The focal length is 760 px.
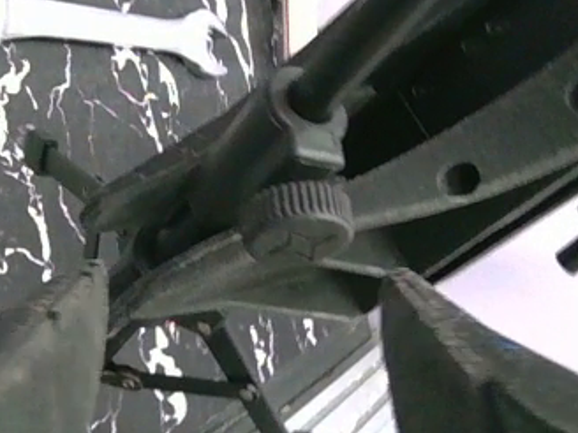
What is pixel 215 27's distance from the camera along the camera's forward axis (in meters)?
0.48

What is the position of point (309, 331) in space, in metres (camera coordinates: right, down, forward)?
(0.014, 0.083, 0.556)

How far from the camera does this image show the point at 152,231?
188 mm

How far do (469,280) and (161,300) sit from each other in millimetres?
500

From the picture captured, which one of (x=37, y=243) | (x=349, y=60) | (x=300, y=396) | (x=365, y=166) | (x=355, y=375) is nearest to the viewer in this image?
(x=349, y=60)

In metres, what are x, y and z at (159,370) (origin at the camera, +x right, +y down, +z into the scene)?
(-0.069, 0.082, 0.405)

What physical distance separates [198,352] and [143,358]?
4.6cm

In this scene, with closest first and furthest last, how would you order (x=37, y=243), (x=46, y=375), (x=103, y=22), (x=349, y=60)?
(x=46, y=375)
(x=349, y=60)
(x=37, y=243)
(x=103, y=22)

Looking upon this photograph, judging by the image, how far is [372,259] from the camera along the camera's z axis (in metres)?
0.20

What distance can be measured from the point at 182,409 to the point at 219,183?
0.911ft

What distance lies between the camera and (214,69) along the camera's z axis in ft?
1.56

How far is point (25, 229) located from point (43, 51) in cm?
8.8

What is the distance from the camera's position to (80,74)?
0.38 m

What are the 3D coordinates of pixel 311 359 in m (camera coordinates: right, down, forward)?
(0.015, 0.103, 0.554)

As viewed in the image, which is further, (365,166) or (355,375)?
(355,375)

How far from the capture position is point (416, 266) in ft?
0.69

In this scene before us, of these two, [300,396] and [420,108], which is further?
[300,396]

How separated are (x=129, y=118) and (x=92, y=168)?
0.139ft

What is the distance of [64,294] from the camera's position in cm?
12.4

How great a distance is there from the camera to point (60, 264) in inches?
13.96

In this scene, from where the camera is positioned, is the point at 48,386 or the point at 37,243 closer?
the point at 48,386

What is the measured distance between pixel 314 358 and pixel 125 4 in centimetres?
28.7

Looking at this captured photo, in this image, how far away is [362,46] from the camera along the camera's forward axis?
0.14 meters
